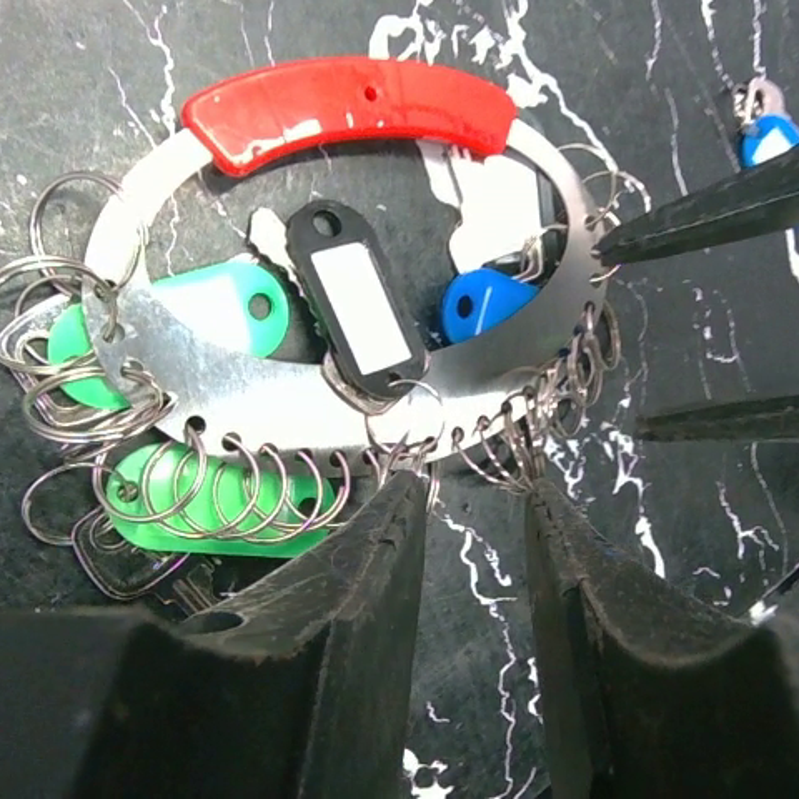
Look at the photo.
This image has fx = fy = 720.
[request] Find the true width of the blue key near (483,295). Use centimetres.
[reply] It measures about 1.5 cm.
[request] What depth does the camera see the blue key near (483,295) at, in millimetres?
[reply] The blue key near (483,295) sits about 180 mm away.
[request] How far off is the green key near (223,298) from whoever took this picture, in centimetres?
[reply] It's 15.2 cm away.
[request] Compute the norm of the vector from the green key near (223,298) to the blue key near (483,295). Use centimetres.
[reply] Looks like 6.2 cm.
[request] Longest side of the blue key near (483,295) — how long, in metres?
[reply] 0.022 m.
